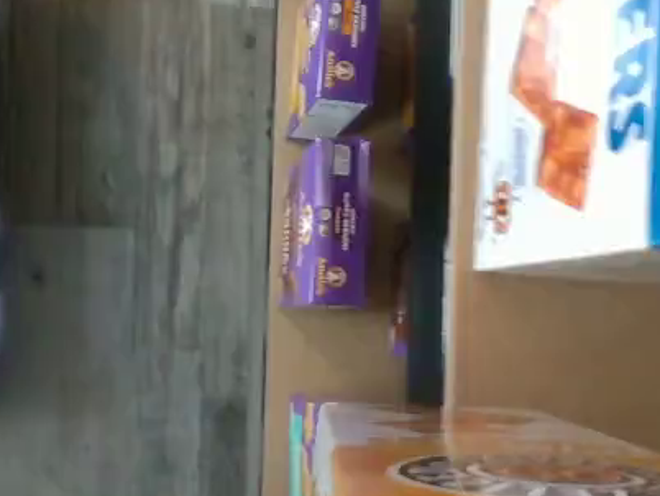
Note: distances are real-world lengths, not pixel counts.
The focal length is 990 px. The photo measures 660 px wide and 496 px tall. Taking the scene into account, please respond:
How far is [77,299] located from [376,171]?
339mm

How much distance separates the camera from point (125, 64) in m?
1.07

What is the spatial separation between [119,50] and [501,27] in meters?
0.78

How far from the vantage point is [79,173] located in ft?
3.44

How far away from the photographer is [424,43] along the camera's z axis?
41.6 centimetres

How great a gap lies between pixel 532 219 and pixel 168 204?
0.79 metres

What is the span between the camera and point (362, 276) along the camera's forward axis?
815mm

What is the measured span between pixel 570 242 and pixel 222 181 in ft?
2.69

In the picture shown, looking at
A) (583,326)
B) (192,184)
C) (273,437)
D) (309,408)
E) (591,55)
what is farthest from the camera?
(192,184)

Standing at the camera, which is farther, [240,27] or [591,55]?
[240,27]

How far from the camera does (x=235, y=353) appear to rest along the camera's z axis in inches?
41.85

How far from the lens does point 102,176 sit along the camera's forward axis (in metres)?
1.05

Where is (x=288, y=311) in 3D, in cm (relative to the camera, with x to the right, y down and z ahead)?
(-4.3, 6.5, 100.9)

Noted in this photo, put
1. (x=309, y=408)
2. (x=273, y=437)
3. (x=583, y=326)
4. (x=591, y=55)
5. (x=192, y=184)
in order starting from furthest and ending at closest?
(x=192, y=184)
(x=273, y=437)
(x=309, y=408)
(x=583, y=326)
(x=591, y=55)

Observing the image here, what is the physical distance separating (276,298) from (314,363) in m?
0.08

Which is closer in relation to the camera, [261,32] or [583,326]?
[583,326]

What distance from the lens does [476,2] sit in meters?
0.37

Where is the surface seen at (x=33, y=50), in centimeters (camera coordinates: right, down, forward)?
(-30.7, -20.4, 105.1)

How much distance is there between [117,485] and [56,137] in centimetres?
36.8

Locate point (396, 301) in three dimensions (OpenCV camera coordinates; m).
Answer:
(0.067, 0.054, 0.991)

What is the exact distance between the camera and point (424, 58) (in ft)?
1.36

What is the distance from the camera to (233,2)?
3.578 feet
